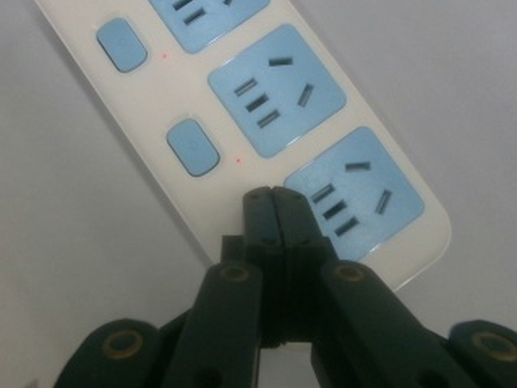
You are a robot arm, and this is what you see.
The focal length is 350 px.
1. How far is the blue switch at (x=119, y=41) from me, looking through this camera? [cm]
Approx. 11.7 centimeters
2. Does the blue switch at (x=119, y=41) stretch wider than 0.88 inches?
No
